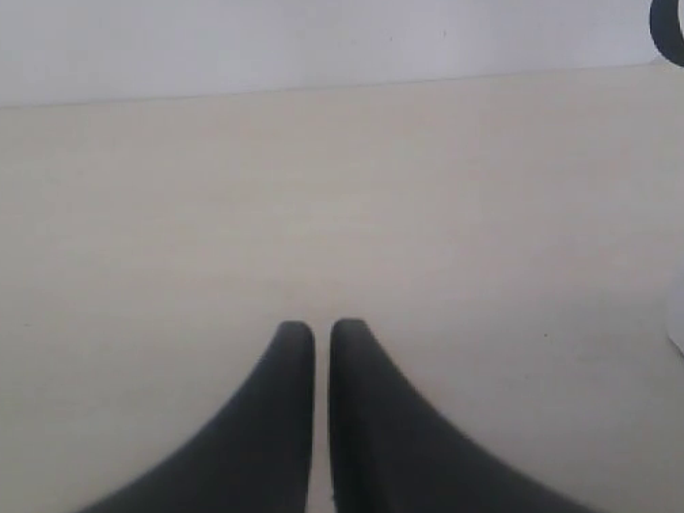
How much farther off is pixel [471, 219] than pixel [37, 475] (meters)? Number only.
0.129

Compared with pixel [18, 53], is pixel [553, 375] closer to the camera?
Yep.

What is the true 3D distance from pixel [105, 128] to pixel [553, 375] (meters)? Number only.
0.392

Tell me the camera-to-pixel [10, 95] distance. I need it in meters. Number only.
0.551

